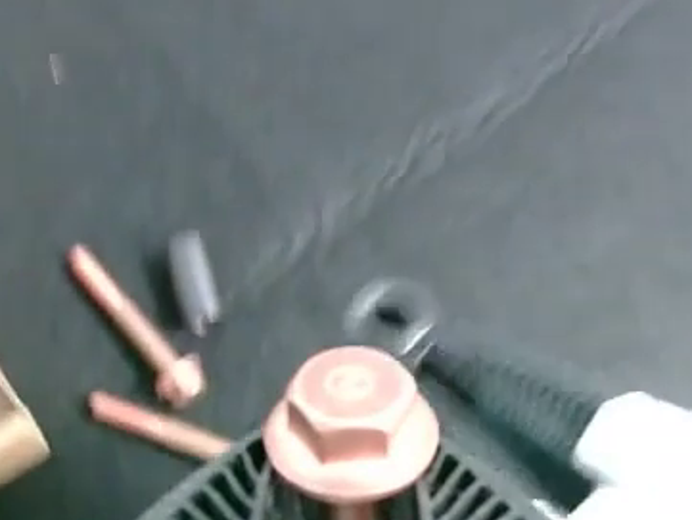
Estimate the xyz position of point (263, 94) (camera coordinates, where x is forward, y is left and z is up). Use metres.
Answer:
(0.455, 0.041, 0.083)

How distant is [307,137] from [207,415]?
15.3cm

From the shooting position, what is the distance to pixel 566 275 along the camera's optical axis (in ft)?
1.418

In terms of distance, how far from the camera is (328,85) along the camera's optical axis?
46.4 centimetres

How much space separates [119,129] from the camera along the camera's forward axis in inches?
16.97

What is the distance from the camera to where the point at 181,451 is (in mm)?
361

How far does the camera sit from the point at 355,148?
0.448 metres

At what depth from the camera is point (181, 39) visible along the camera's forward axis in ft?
1.517

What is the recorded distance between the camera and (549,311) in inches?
16.54

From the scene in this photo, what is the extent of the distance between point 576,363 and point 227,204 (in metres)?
0.183

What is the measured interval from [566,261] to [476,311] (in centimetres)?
5.9

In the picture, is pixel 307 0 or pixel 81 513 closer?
pixel 81 513

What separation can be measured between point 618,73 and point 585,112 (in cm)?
3.9

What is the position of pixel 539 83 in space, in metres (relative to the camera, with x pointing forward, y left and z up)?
(0.490, -0.109, 0.099)

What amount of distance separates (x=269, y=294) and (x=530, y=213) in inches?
5.66

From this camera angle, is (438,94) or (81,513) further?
(438,94)

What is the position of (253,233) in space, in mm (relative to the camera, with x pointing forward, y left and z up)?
(415, 43, 12)

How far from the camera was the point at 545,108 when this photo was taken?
18.99 inches

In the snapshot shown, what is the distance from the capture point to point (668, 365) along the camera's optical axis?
416mm

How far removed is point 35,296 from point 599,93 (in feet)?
1.039
